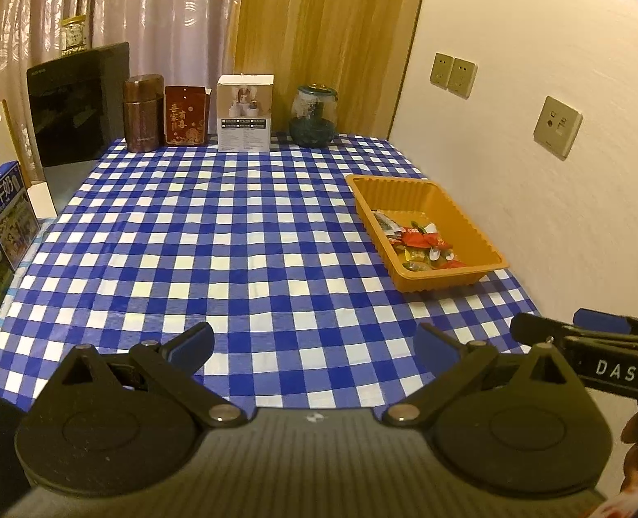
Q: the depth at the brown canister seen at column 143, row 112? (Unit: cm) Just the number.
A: 60.6
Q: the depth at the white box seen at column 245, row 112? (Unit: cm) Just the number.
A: 66.2
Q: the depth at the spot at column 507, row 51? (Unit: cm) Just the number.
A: 42.9
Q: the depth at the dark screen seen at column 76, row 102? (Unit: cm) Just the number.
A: 64.4
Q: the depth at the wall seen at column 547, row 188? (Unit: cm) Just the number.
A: 42.1
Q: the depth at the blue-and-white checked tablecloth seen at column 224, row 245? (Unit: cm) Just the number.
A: 47.0
